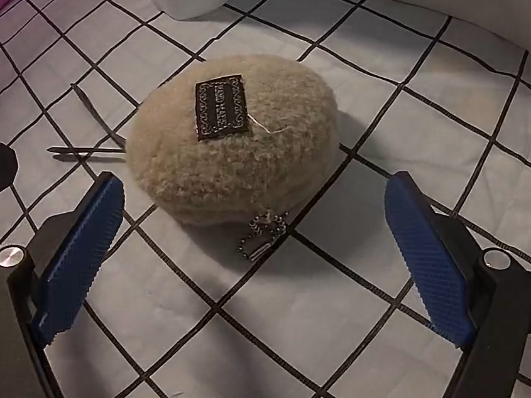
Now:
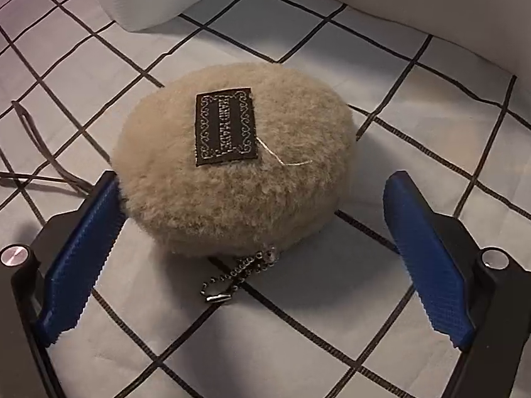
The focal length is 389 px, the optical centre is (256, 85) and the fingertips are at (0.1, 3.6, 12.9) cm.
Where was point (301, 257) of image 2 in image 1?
[333, 201]
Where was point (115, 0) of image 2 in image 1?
out of view
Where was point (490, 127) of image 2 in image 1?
[506, 94]
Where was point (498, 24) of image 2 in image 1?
[509, 5]
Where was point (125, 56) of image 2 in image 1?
[176, 42]
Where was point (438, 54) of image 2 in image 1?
[458, 33]
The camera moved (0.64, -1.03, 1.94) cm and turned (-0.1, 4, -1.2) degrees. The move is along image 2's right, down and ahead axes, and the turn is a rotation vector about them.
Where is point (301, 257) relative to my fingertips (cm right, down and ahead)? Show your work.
In image 1: (333, 201)
Lens distortion: too large to triangulate
Depth by eye ~ 11.0 cm
Right of the camera ~ 1.4 cm
Down from the camera ~ 5.3 cm
From the fingertips = (right, down, depth) - fingertips = (1.4, 5.3, 11.0) - (0.1, 3.6, 12.9) = (1.3, 1.7, -1.9) cm
Between the fingers? maybe
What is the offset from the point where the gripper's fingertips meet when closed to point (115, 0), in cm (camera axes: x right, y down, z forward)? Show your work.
In image 1: out of view, so can't triangulate
Depth by eye ~ 17.8 cm
Right of the camera ~ -6.9 cm
Down from the camera ~ -4.1 cm
From the fingertips = (right, down, depth) - fingertips = (-6.9, -4.1, 17.8) - (0.1, 3.6, 12.9) = (-7.0, -7.7, 4.9) cm
Between the fingers? no
